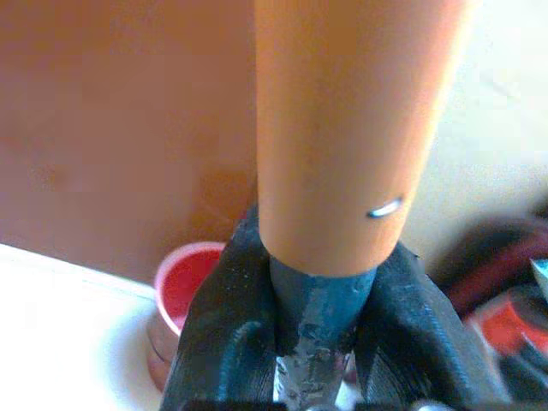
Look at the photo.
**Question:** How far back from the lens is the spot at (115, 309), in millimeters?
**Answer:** around 880 mm

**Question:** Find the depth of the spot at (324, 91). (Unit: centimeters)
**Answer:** around 5.3 cm

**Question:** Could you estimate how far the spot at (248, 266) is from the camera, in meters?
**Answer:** around 0.069 m

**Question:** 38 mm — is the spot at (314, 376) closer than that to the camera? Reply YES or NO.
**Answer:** NO

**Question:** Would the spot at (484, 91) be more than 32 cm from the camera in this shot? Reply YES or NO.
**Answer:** YES

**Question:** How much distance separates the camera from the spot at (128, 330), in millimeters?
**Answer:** around 860 mm

